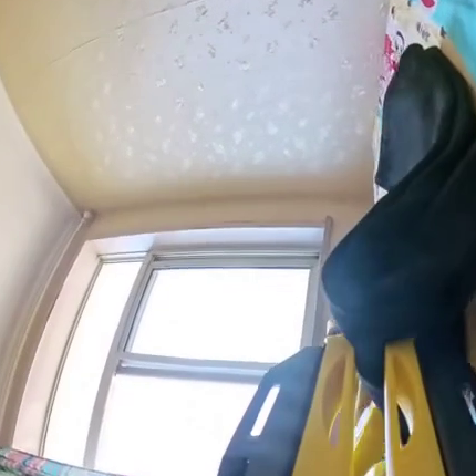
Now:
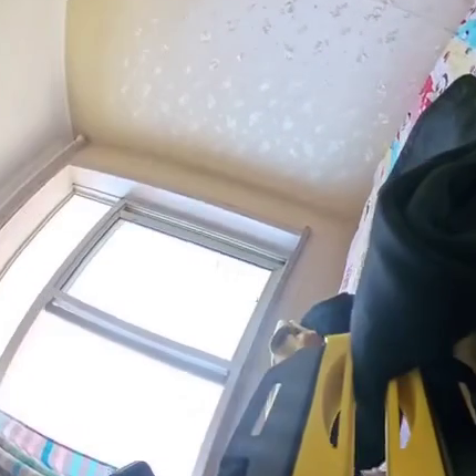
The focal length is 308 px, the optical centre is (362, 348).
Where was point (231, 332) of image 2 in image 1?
[291, 336]
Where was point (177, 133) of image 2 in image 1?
[174, 175]
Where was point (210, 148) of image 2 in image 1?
[210, 177]
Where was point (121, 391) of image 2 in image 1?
[208, 421]
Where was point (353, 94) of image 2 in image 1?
[321, 78]
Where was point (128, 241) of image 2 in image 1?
[169, 286]
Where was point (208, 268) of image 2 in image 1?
[250, 285]
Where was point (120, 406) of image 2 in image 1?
[211, 434]
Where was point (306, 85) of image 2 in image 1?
[273, 88]
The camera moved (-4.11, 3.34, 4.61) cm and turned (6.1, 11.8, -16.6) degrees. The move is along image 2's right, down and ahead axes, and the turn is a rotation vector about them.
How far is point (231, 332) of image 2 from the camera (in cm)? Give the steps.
Match in image 1: (291, 336)
Lens distortion: too large to triangulate
Depth by eye ≈ 173.1 cm
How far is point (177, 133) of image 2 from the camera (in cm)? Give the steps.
Match in image 1: (174, 175)
Lens distortion: too large to triangulate
Depth by eye ≈ 163.0 cm
